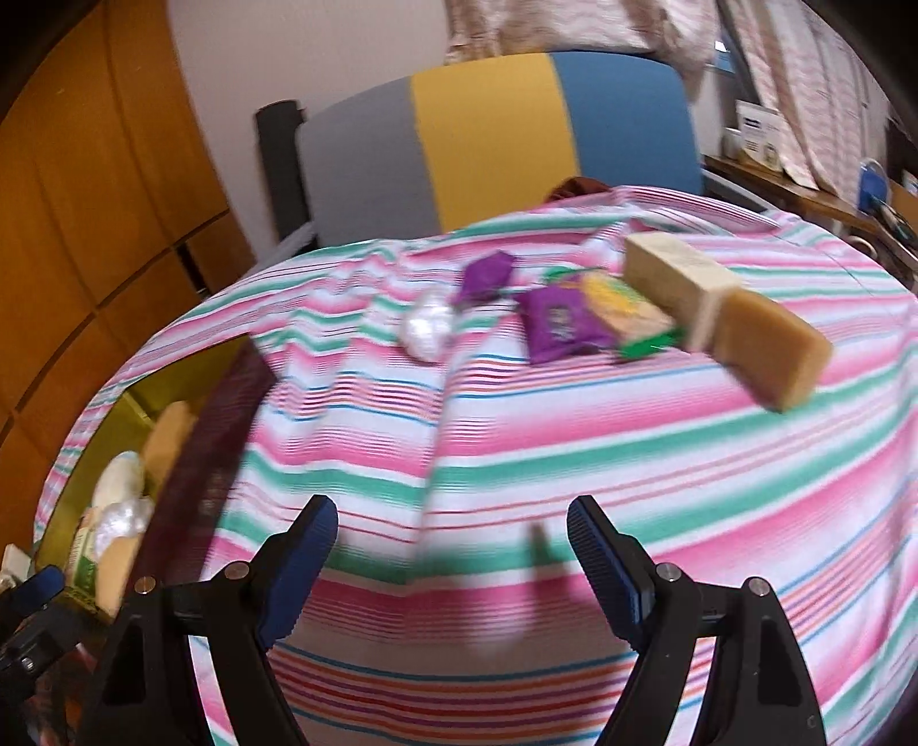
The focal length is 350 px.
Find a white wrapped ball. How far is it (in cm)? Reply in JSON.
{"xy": [431, 330], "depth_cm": 24.2}
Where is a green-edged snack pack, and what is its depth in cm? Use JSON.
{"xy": [626, 313], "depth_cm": 21.1}
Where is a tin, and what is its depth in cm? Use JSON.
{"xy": [155, 402], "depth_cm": 32.4}
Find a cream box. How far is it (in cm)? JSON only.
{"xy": [677, 282], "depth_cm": 19.0}
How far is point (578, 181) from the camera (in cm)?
53.4
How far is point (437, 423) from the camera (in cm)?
20.8
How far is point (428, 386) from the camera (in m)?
0.240
